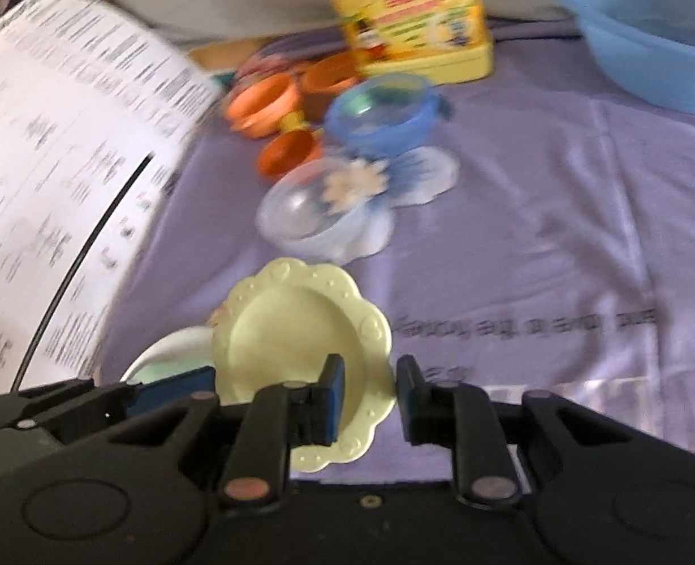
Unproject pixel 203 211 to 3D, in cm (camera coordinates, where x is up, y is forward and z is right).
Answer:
(7.7, 44.5, -16.1)

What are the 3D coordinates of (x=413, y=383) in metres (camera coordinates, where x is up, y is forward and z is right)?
(-0.027, 0.109, 0.017)

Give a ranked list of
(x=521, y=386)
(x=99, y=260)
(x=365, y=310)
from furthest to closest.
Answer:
1. (x=99, y=260)
2. (x=521, y=386)
3. (x=365, y=310)

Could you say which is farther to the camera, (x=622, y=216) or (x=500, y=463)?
(x=622, y=216)

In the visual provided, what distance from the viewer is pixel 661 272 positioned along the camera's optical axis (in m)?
0.22

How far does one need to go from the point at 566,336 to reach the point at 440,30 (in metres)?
0.32

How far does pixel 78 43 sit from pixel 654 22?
0.84 m

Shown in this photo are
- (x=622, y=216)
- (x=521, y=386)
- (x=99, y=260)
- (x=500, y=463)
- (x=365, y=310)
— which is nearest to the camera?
(x=500, y=463)

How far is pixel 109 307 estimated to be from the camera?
448 millimetres

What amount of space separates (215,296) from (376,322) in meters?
0.24

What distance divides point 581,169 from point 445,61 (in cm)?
19.2

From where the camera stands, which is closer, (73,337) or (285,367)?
(285,367)

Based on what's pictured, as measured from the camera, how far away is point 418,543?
0.05 metres

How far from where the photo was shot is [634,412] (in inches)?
7.48

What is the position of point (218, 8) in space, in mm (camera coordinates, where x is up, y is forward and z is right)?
(401, 506, -197)

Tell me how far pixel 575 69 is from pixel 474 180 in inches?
7.87

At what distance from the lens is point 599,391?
0.21 metres

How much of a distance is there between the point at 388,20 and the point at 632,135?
0.26 m

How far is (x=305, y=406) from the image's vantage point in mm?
99

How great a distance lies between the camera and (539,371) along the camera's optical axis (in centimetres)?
22.8

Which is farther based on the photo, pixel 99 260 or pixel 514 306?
pixel 99 260

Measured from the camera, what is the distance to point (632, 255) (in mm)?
238

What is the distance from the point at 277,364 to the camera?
172 mm
